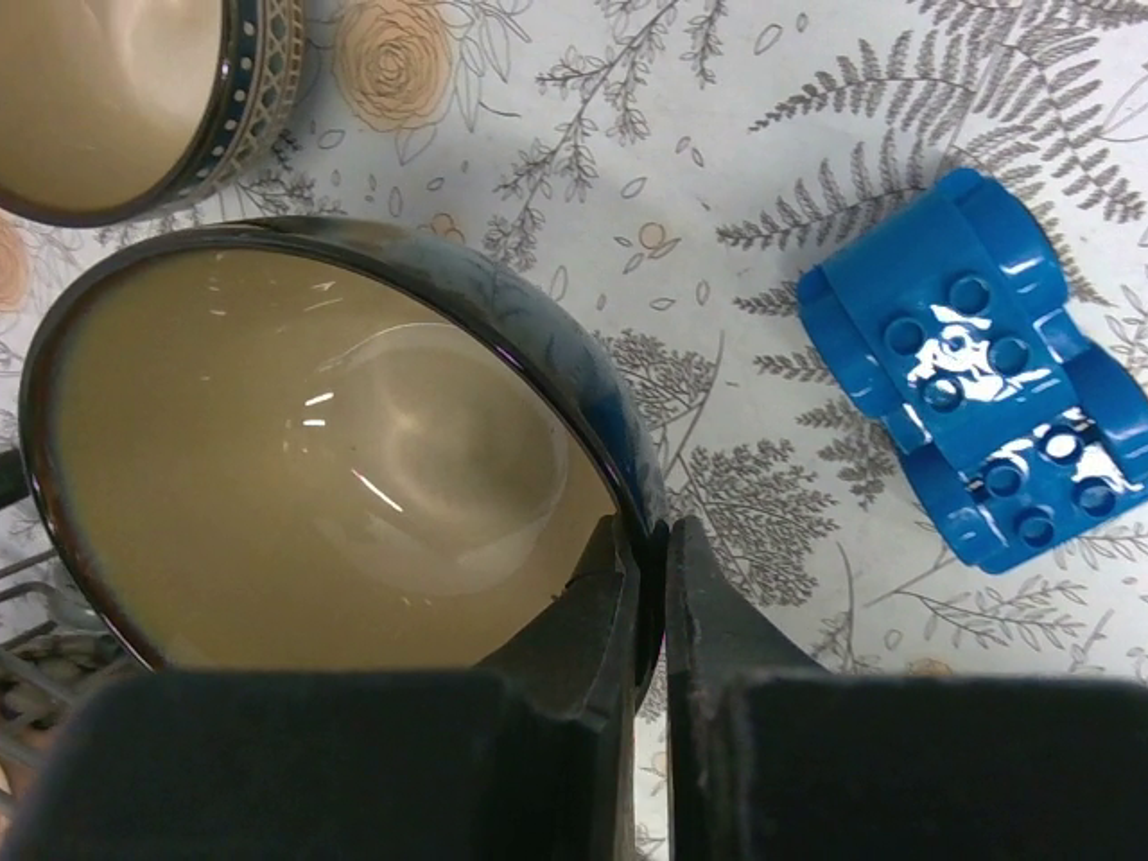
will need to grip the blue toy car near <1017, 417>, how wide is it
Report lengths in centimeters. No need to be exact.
5
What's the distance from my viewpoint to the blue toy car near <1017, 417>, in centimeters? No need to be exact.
18
